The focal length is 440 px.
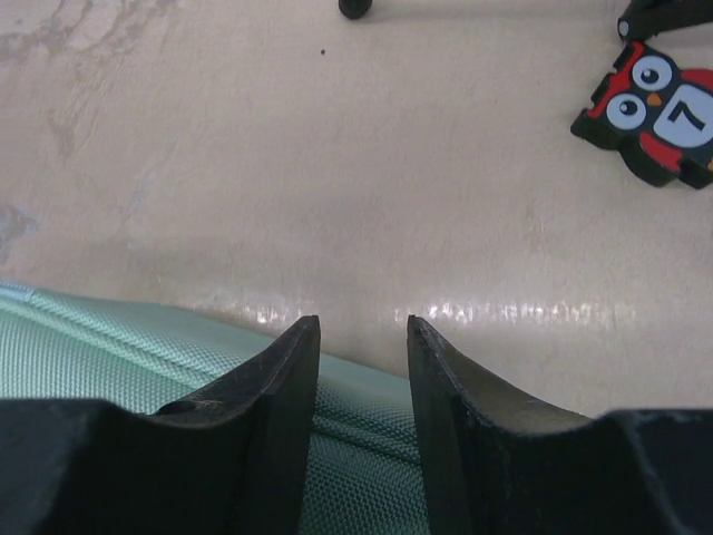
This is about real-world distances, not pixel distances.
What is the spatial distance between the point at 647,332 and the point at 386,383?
127mm

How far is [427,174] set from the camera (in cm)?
23.3

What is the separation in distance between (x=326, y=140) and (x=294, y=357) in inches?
6.59

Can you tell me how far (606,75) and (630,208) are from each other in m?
0.067

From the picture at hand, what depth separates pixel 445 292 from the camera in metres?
0.222

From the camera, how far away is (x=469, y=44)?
9.47 inches

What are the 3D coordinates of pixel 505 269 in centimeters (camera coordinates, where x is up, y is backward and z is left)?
(0.3, -22.0, -7.0)

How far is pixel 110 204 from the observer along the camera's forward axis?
0.255 metres

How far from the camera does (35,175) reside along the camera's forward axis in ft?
0.871

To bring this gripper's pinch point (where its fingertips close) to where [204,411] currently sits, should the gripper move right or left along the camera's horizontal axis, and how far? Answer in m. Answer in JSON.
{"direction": "left", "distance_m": 0.024}

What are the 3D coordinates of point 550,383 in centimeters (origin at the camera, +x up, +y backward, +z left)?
(-5.2, -20.9, -8.9)

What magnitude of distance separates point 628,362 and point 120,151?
300 millimetres

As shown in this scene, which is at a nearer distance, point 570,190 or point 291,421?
point 291,421

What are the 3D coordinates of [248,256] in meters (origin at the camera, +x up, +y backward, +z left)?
(0.010, -0.239, 0.064)

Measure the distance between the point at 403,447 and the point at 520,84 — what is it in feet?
0.640

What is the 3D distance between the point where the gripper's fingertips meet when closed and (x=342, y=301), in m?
0.080

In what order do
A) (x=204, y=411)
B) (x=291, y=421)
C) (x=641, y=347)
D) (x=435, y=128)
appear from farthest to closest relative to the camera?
1. (x=435, y=128)
2. (x=641, y=347)
3. (x=291, y=421)
4. (x=204, y=411)

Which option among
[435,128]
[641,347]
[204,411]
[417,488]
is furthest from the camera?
[435,128]

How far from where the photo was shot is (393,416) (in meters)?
0.154

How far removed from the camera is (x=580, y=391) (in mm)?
207

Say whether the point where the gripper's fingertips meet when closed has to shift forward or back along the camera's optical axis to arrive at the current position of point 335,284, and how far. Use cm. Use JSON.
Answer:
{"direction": "forward", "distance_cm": 8.1}

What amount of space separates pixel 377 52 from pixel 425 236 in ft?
0.363

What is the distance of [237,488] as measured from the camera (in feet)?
0.202

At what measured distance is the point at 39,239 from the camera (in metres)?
0.258

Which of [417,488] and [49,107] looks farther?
[49,107]

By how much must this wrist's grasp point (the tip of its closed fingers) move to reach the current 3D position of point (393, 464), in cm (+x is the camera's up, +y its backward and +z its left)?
(-4.5, 0.5, -1.1)

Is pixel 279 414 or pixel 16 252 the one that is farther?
pixel 16 252
